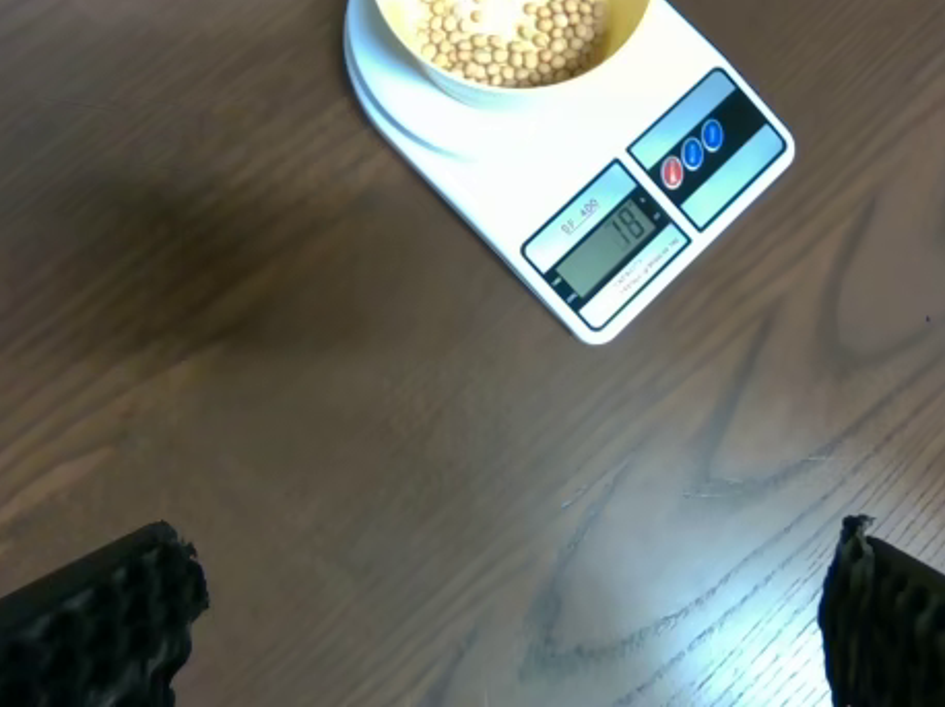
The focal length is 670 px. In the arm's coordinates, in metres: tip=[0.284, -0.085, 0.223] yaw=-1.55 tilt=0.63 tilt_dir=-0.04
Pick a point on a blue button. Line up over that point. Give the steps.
Blue button: at (696, 159)
Where the gripper would land: (495, 488)
Offset right in the picture ≈ 0.098 m
Offset up in the picture ≈ 0.162 m
Picture right, in the arm's axes = (cos(yaw), sin(yaw)) = (cos(-1.55), sin(-1.55)) = (0.021, -1.000)
Picture up, in the arm's axes = (-sin(yaw), cos(yaw)) = (1.000, 0.021)
Move = offset right · picture right + offset up · picture up = 0.098 · (0.021, -1.000) + 0.162 · (1.000, 0.021) = (0.164, -0.095) m
Goal = tip + move = (0.284, -0.085) + (0.164, -0.095) = (0.448, -0.180) m
Distance to move = √(0.164² + (-0.095)²) = 0.190 m
Lined up before the move (within 0.02 m)? 0.190 ≥ 0.02, so no
